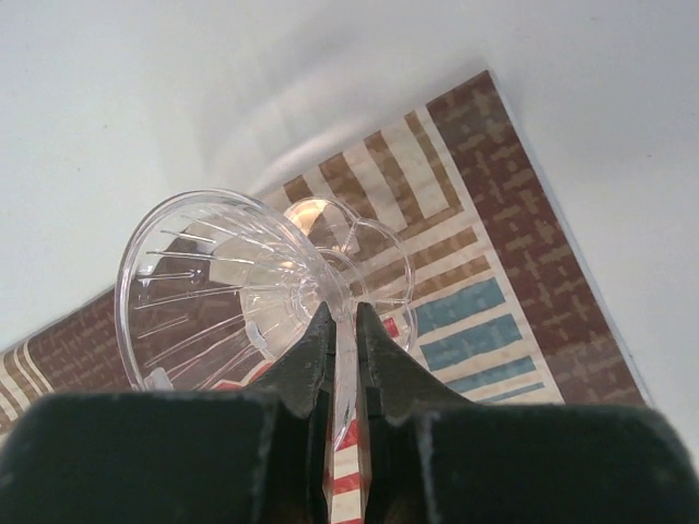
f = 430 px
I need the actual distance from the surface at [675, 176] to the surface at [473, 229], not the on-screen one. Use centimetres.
7.8 centimetres
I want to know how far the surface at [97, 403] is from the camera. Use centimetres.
3.4 centimetres
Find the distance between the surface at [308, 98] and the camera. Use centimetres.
21.3 centimetres
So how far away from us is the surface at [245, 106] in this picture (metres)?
0.227 metres
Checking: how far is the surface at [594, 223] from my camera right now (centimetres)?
17.4 centimetres
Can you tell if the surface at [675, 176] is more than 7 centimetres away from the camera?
Yes
